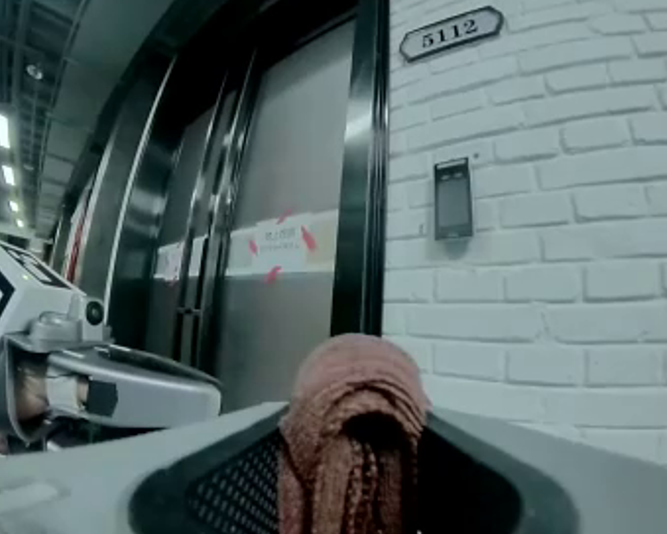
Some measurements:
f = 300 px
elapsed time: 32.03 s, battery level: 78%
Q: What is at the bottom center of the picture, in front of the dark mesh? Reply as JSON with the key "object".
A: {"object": "pink cloth"}
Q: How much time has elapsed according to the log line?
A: The elapsed time is 32.03 s.
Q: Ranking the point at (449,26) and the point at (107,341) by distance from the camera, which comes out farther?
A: The point at (449,26)
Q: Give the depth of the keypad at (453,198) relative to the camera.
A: Approx. 20 in
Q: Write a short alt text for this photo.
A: A robot's-eye view of closed double doors beside a white brick wall, with a folded fabric item in the foreground.
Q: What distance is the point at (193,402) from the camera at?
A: Approx. 6 in
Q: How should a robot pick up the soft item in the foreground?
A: Pinch a fold of the fabric gently but firmly near its top and lift it slowly so it doesn't snag.
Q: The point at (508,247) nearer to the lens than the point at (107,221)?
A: Yes
